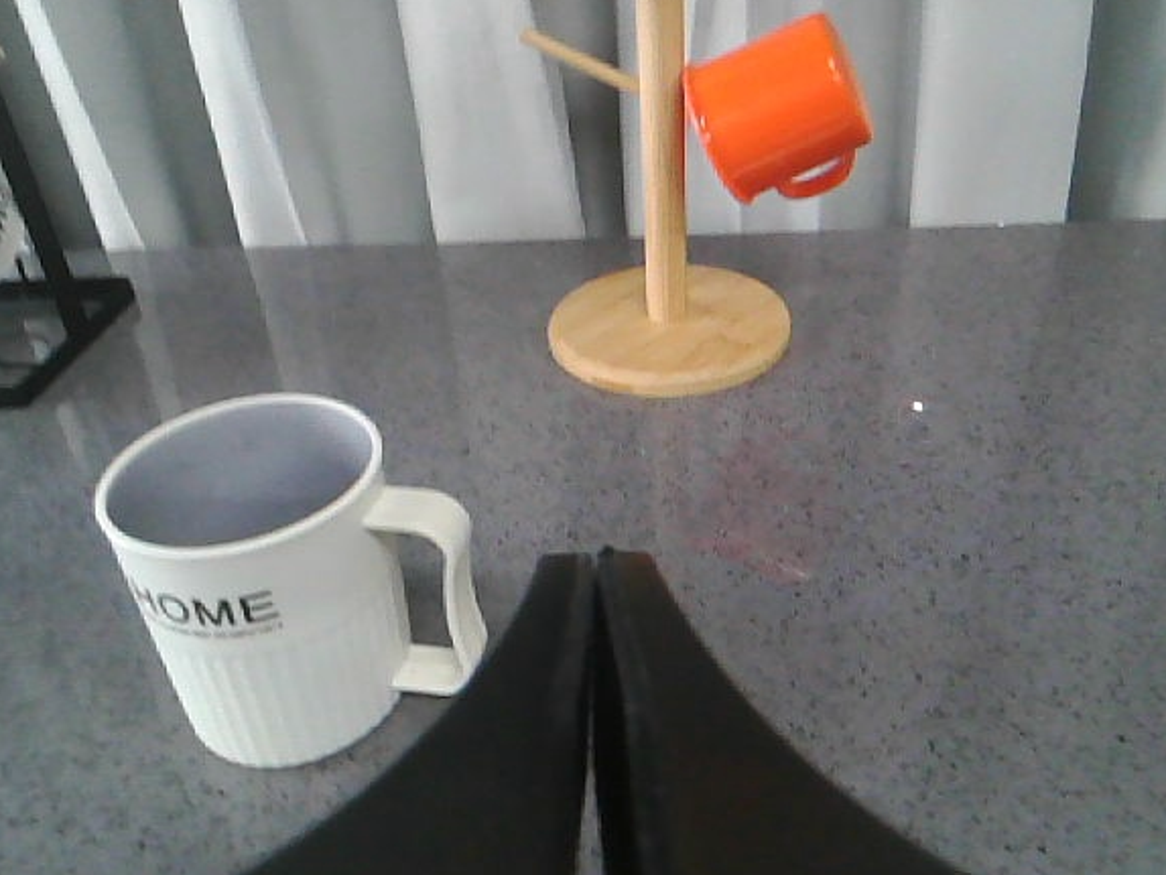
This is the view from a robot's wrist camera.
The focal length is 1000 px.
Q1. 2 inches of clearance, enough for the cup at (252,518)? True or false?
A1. False.

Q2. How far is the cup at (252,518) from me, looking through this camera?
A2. ~35.5 centimetres.

